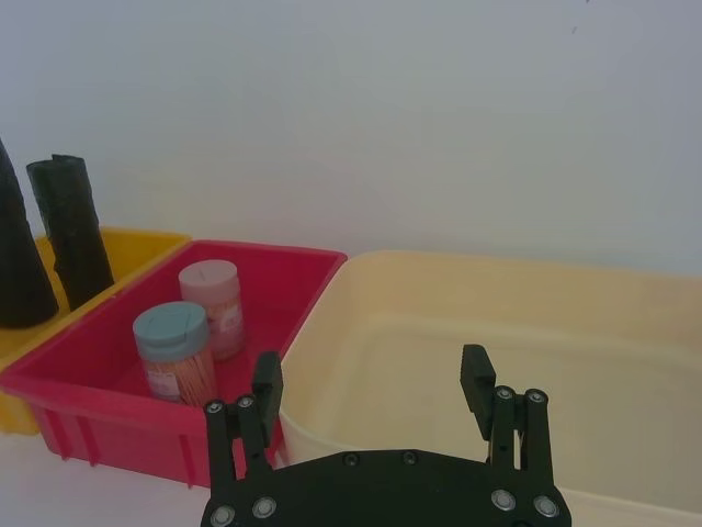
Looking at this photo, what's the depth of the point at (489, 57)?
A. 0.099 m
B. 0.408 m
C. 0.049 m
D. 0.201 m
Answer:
B
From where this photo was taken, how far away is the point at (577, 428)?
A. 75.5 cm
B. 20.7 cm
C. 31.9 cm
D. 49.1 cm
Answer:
C
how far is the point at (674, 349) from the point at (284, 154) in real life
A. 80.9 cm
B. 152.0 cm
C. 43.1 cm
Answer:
C
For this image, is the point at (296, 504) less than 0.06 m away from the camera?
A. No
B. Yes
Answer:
A
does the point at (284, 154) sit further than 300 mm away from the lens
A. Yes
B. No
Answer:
A
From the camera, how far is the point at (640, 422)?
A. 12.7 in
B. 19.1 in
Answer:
A
